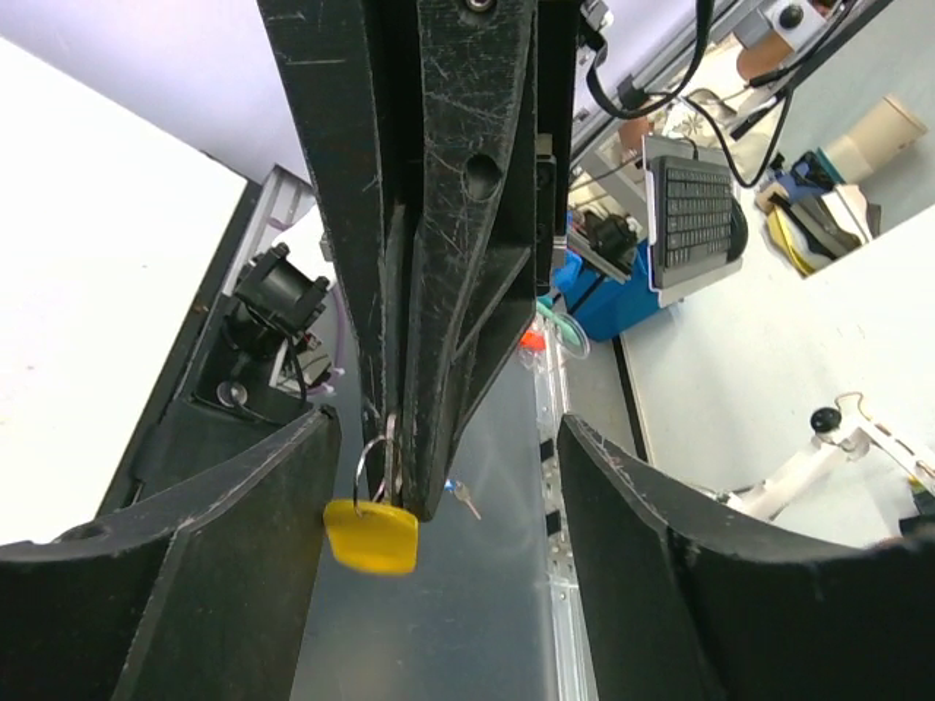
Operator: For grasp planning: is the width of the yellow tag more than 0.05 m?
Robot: No
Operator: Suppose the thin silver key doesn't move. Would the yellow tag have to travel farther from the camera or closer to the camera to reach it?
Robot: Farther
